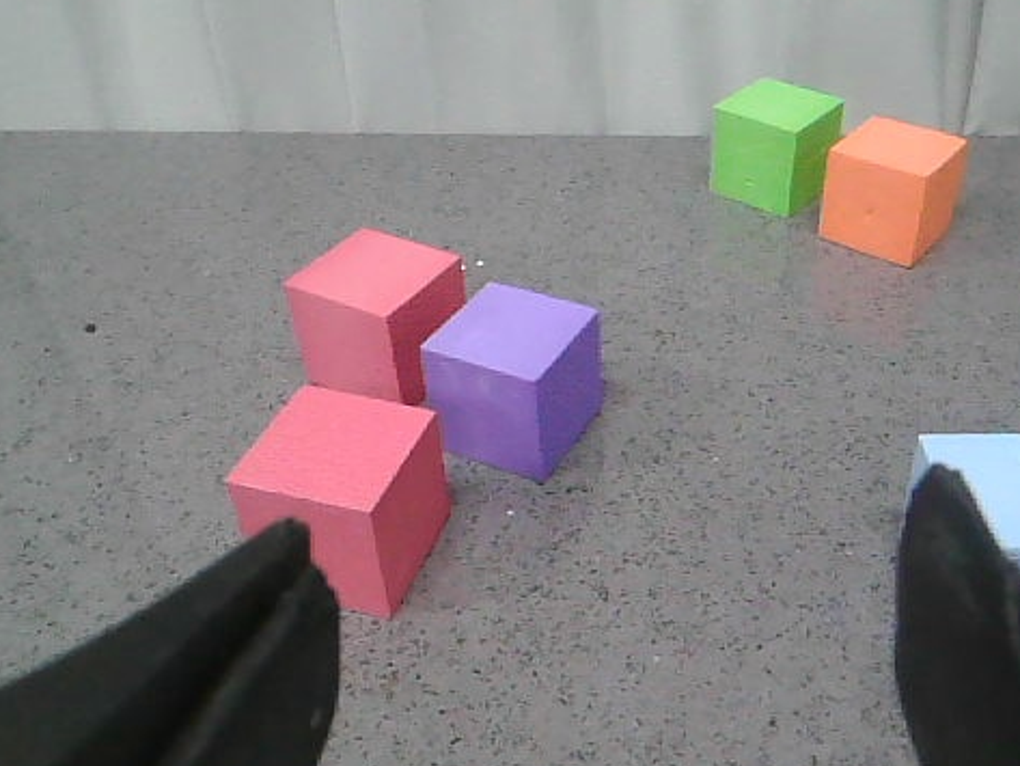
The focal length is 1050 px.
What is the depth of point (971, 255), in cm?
64.1
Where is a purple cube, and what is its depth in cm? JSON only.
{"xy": [512, 370], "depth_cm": 45.5}
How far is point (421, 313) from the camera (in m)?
0.509
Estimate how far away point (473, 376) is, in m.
0.463
